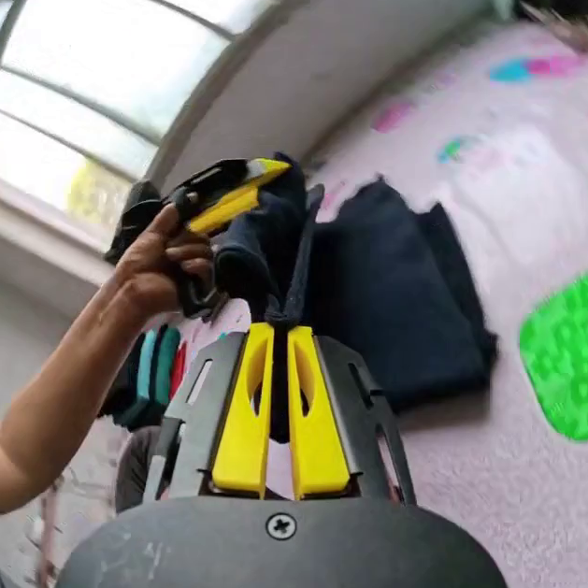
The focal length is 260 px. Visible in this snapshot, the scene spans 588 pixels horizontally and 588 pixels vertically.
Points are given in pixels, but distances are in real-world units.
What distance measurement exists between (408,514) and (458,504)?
0.226m

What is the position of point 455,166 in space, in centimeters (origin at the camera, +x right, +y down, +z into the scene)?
(27.9, -22.4, 38.0)

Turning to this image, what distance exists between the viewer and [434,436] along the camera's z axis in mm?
222

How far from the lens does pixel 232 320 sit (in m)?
0.810

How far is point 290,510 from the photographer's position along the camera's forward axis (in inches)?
1.66

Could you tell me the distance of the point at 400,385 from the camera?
25.9cm

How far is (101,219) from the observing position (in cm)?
151.2

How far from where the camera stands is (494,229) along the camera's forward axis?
27.9 centimetres

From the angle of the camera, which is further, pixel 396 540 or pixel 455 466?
pixel 455 466

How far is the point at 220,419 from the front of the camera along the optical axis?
2.71 inches

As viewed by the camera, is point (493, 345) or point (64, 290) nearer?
point (493, 345)

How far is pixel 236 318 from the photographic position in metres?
0.790

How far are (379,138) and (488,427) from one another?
0.716 metres

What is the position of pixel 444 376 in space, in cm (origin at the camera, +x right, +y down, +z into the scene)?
(15.1, 7.8, 22.9)

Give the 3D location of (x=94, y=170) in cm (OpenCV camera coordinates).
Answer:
(-120.0, -79.7, 123.6)

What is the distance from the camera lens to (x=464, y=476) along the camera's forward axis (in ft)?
0.575

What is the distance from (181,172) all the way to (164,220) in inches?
39.88

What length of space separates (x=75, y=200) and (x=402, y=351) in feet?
6.942

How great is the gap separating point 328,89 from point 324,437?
114.2 cm

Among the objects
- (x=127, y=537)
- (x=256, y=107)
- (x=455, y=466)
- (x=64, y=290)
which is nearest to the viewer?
(x=127, y=537)

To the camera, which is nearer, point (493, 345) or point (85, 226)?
point (493, 345)

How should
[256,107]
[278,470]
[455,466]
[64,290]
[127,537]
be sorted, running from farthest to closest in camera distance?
[64,290]
[256,107]
[278,470]
[455,466]
[127,537]

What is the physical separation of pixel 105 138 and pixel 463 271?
5.518 feet
